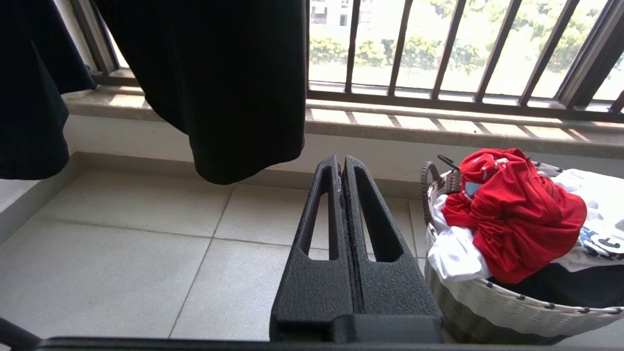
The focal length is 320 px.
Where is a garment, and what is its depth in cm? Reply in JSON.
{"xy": [523, 216], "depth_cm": 48.0}
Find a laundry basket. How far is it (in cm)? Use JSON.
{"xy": [493, 316], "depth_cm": 50.2}
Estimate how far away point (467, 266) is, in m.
0.48
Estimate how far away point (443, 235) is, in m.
0.54
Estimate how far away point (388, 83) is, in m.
0.91
